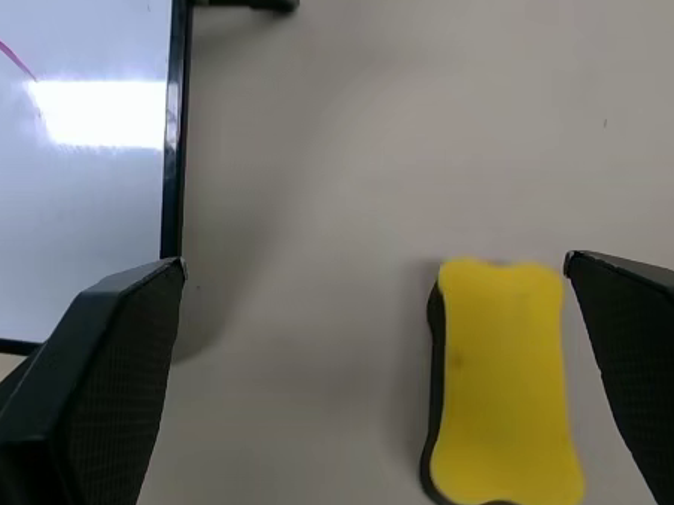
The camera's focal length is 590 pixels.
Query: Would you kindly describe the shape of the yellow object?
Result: It is a rounded rectangle with a slightly narrowed middle.
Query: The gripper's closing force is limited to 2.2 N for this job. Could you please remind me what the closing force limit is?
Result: It is 2.2 N.
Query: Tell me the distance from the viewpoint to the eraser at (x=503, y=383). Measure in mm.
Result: 174
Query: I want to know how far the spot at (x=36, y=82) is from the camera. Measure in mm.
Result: 169
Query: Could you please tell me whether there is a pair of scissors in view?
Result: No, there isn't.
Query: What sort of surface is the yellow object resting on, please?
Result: A plain, light greyish surface.
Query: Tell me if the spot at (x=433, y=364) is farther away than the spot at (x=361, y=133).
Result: No
